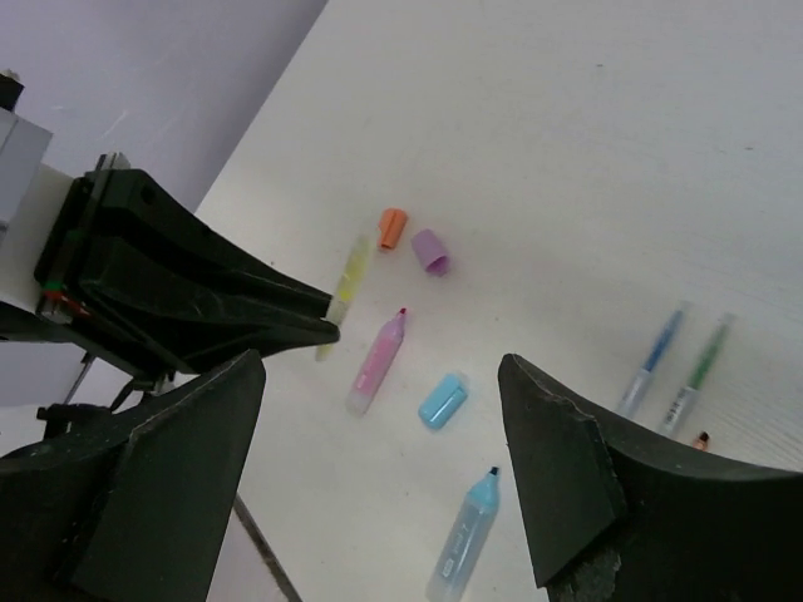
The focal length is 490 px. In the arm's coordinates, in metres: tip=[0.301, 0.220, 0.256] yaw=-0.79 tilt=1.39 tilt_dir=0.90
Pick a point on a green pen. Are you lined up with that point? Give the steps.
Green pen: at (686, 395)
Spot straight below the gripper: (592, 467)
Error right in the image ≈ 0.065 m
Error up in the image ≈ 0.037 m
Image right, in the arm's axes = (cos(yaw), sin(yaw)) = (cos(-0.79), sin(-0.79)) = (0.704, -0.710)
Image up, in the arm's axes = (-sin(yaw), cos(yaw)) = (0.710, 0.704)
Move = error right × image right + error up × image up = 0.065 × (0.704, -0.710) + 0.037 × (0.710, 0.704) = (0.072, -0.020) m
Target = tip + move = (0.301, 0.220) + (0.072, -0.020) = (0.373, 0.200) m
Distance to move = √(0.072² + (-0.020)²) = 0.075 m
Lined up (within 0.02 m)? 0.075 ≥ 0.02, so no
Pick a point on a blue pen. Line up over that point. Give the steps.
Blue pen: at (631, 400)
Spot straight below the gripper: (592, 467)
Error right in the image ≈ 0.032 m
Error up in the image ≈ 0.040 m
Image right, in the arm's axes = (cos(yaw), sin(yaw)) = (cos(-0.79), sin(-0.79)) = (0.704, -0.710)
Image up, in the arm's axes = (-sin(yaw), cos(yaw)) = (0.710, 0.704)
Move = error right × image right + error up × image up = 0.032 × (0.704, -0.710) + 0.040 × (0.710, 0.704) = (0.051, 0.005) m
Target = tip + move = (0.301, 0.220) + (0.051, 0.005) = (0.352, 0.225) m
Distance to move = √(0.051² + 0.005²) = 0.051 m
Lined up before moving (within 0.02 m)? 0.051 ≥ 0.02, so no
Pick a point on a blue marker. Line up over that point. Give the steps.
Blue marker: at (478, 513)
Spot straight below the gripper: (592, 467)
Error right in the image ≈ -0.081 m
Error up in the image ≈ -0.027 m
Image right, in the arm's axes = (cos(yaw), sin(yaw)) = (cos(-0.79), sin(-0.79)) = (0.704, -0.710)
Image up, in the arm's axes = (-sin(yaw), cos(yaw)) = (0.710, 0.704)
Move = error right × image right + error up × image up = -0.081 × (0.704, -0.710) + (-0.027) × (0.710, 0.704) = (-0.076, 0.039) m
Target = tip + move = (0.301, 0.220) + (-0.076, 0.039) = (0.225, 0.259) m
Distance to move = √((-0.076)² + 0.039²) = 0.085 m
Lined up before moving (within 0.02 m)? 0.085 ≥ 0.02, so no
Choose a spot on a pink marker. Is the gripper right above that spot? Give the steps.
Pink marker: at (385, 345)
Spot straight below the gripper: (592, 467)
Error right in the image ≈ -0.161 m
Error up in the image ≈ 0.117 m
Image right, in the arm's axes = (cos(yaw), sin(yaw)) = (cos(-0.79), sin(-0.79)) = (0.704, -0.710)
Image up, in the arm's axes = (-sin(yaw), cos(yaw)) = (0.710, 0.704)
Move = error right × image right + error up × image up = -0.161 × (0.704, -0.710) + 0.117 × (0.710, 0.704) = (-0.030, 0.197) m
Target = tip + move = (0.301, 0.220) + (-0.030, 0.197) = (0.271, 0.417) m
Distance to move = √((-0.030)² + 0.197²) = 0.199 m
Lined up (within 0.02 m)? 0.199 ≥ 0.02, so no
